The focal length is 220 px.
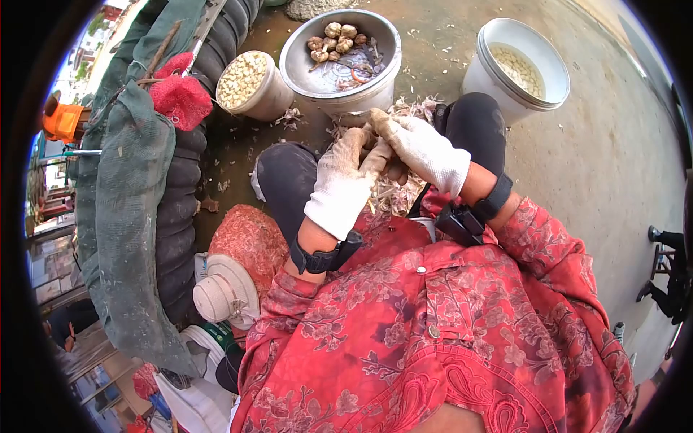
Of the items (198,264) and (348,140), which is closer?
(348,140)

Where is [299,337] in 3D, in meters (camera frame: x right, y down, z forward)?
(-0.067, 0.123, 0.203)

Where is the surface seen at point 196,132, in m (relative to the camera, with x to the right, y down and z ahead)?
(-0.619, -0.326, 0.604)

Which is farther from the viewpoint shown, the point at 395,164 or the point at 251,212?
the point at 251,212

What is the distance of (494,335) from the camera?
147 millimetres

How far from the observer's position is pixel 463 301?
0.181 metres

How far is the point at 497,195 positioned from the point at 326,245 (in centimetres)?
20.8

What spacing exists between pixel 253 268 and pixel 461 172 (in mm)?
716

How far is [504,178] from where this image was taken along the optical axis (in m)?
0.216

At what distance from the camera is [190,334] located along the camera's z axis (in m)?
0.652

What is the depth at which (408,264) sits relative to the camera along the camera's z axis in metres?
0.248

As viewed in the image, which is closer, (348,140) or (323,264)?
(348,140)

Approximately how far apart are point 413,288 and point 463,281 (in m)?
0.054

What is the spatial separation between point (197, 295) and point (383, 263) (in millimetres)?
694

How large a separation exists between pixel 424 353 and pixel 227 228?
2.687 feet

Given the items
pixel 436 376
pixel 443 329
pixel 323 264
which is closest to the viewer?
pixel 436 376

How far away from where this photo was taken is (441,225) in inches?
10.64

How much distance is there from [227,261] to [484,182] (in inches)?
30.87

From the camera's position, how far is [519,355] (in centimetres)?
12.3

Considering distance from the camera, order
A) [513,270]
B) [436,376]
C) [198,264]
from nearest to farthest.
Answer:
[436,376] < [513,270] < [198,264]

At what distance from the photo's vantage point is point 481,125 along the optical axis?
0.321 m

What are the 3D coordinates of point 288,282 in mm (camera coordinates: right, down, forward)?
(-100, 83, 276)

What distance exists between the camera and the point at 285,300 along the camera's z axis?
0.274 meters
